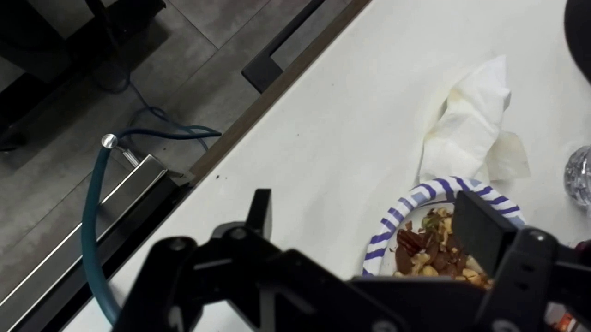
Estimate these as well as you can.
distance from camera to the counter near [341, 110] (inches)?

10.1 in

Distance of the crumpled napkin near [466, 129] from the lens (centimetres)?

25.9 cm

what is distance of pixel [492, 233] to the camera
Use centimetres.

13.0 cm

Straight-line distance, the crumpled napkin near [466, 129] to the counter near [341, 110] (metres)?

0.097 m

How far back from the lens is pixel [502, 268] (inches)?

3.6 in

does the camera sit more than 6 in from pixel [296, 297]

nope

